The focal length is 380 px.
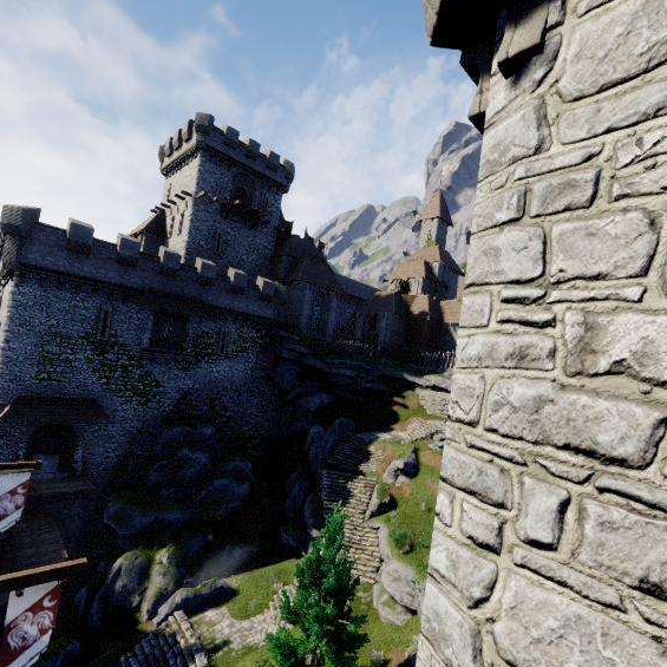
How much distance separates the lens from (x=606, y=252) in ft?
7.33

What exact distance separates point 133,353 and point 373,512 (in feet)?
70.3

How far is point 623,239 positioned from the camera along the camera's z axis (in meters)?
2.18

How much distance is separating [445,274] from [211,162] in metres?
33.2

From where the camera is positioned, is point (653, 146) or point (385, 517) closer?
point (653, 146)

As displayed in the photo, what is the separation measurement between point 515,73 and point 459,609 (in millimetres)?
3964

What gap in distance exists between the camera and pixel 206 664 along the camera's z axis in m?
16.2

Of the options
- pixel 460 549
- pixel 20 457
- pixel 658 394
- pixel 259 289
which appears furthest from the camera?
pixel 259 289

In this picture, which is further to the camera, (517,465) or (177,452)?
(177,452)

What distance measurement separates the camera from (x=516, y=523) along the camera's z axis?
7.63 feet

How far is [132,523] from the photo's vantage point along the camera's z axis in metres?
25.1

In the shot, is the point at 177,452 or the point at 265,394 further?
the point at 265,394

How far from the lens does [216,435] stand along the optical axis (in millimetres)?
32383

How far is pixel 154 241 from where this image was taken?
137 ft

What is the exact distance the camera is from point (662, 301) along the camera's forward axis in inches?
78.6

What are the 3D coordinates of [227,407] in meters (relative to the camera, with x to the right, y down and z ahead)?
(-9.60, 6.82, 34.31)

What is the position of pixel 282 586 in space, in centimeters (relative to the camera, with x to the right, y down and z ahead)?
(-295, 1484, 2156)

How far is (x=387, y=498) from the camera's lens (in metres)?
25.1

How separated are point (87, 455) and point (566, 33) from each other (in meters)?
33.5

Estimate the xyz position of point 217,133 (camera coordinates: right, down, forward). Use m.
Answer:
(-11.48, -19.81, 39.08)

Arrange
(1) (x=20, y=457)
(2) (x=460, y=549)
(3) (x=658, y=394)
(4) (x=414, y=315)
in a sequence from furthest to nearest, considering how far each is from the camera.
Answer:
1. (4) (x=414, y=315)
2. (1) (x=20, y=457)
3. (2) (x=460, y=549)
4. (3) (x=658, y=394)

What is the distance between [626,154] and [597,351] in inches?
46.8

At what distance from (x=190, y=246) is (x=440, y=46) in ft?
124
